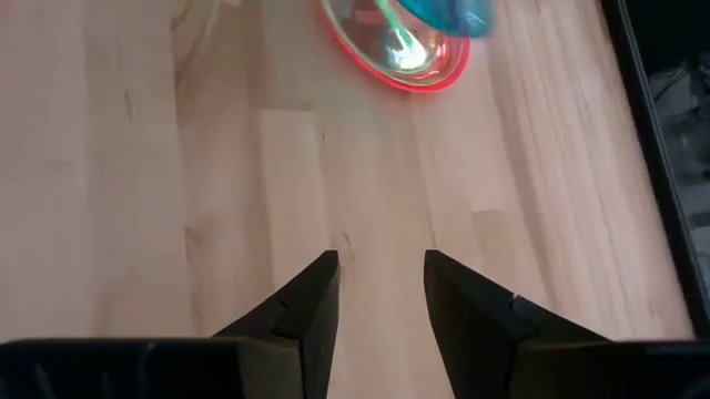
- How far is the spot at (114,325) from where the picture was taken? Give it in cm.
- around 18.4 cm
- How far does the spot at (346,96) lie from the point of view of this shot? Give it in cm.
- around 28.0 cm
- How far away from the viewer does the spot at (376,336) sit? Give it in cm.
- around 25.3 cm
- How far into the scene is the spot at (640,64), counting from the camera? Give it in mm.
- around 496 mm
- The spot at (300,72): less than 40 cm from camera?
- yes
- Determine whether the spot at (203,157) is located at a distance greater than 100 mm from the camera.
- yes
